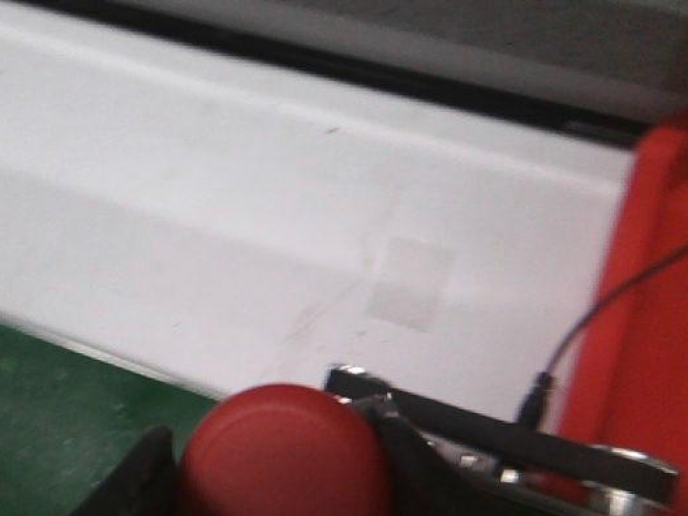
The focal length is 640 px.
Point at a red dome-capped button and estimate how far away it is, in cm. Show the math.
Position in the image: (284, 482)
Endpoints: (180, 501), (390, 501)
Apparent size = 390 - 180 = 210 px
Actual size ≈ 3.3 cm
Depth = focal length × actual size / apparent size = 640 × 3.3 / 210 = 10.1 cm
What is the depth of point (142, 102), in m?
0.34
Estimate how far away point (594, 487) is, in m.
0.20
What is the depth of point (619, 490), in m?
0.19
